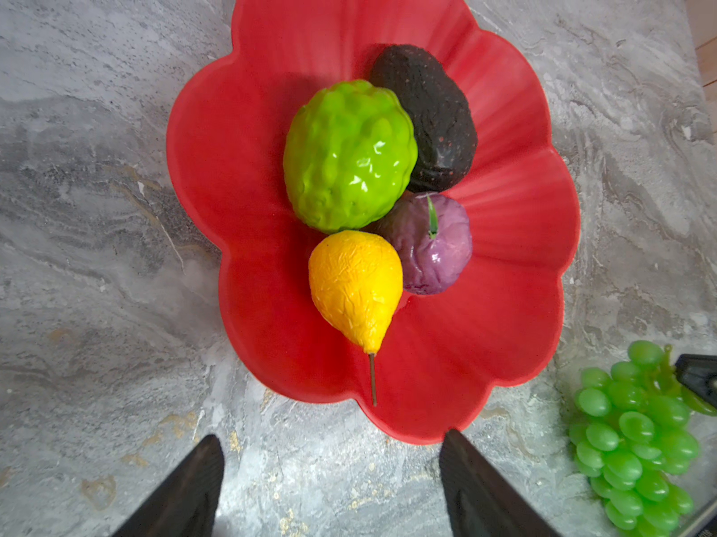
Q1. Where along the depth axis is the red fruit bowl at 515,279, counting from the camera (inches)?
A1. approx. 8.8 in

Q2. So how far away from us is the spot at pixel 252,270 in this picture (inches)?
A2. approx. 5.6 in

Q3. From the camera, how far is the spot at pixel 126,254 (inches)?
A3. approx. 5.9 in

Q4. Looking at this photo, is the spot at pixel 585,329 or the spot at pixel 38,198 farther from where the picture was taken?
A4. the spot at pixel 585,329

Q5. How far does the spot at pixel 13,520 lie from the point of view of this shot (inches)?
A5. approx. 4.7 in

